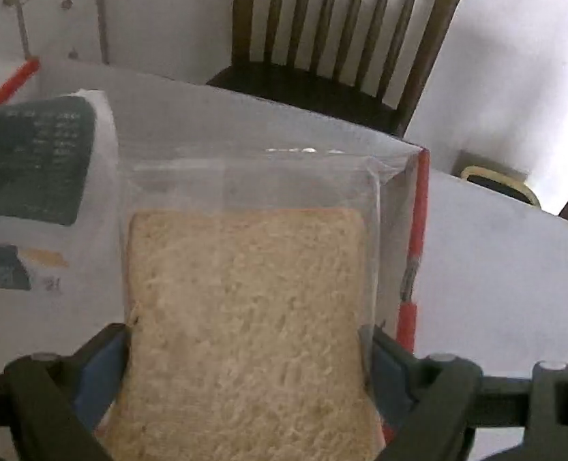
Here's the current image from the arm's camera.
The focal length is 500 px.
Q: Who is nearer to the camera, the spot at x=345, y=76 or the spot at x=139, y=338?
A: Pretty sure it's the spot at x=139, y=338.
Q: Looking at this photo, what's the depth of the spot at x=414, y=270? Measure in metres.
A: Estimated at 0.253 metres.
Q: distance from camera to the spot at x=410, y=35? Measure in metres.
A: Looks like 0.962 metres.
Q: How much further away from here is the spot at x=519, y=91 than the spot at x=302, y=124? Measure in metres.
A: About 0.737 metres.
Q: So is the spot at x=264, y=9 further from the camera than 0.61 metres, would you say? Answer yes or no.
A: yes
